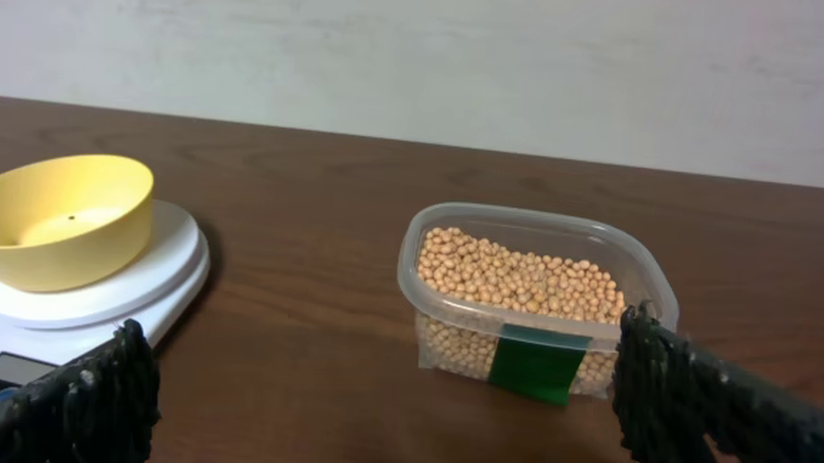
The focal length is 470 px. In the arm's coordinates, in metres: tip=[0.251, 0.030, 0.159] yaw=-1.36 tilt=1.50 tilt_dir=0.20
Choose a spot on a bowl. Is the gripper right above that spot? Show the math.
Bowl: at (53, 221)
Going straight down, the gripper lands: below the picture
Gap right in the picture ~ -0.230 m
Gap up in the picture ~ 0.220 m
Picture right, in the arm's axes = (cos(yaw), sin(yaw)) = (cos(-1.36), sin(-1.36)) = (0.209, -0.978)
Picture up, in the arm's axes = (-sin(yaw), cos(yaw)) = (0.978, 0.209)
Move = gap right * picture right + gap up * picture up = -0.230 * (0.209, -0.978) + 0.220 * (0.978, 0.209) = (0.167, 0.271) m
Target = tip + move = (0.251, 0.030) + (0.167, 0.271) = (0.418, 0.301) m
Length of the move = sqrt(0.167**2 + 0.271**2) = 0.318 m
Lined up (within 0.02 m)? 0.318 >= 0.02, so no
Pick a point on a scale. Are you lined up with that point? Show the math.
Scale: at (2, 333)
Going straight down, the gripper lands: below the picture
Gap right in the picture ~ -0.222 m
Gap up in the picture ~ 0.140 m
Picture right, in the arm's axes = (cos(yaw), sin(yaw)) = (cos(-1.36), sin(-1.36)) = (0.209, -0.978)
Picture up, in the arm's axes = (-sin(yaw), cos(yaw)) = (0.978, 0.209)
Move = gap right * picture right + gap up * picture up = -0.222 * (0.209, -0.978) + 0.140 * (0.978, 0.209) = (0.091, 0.246) m
Target = tip + move = (0.251, 0.030) + (0.091, 0.246) = (0.342, 0.276) m
Length of the move = sqrt(0.091**2 + 0.246**2) = 0.262 m
Lined up (within 0.02 m)? 0.262 >= 0.02, so no
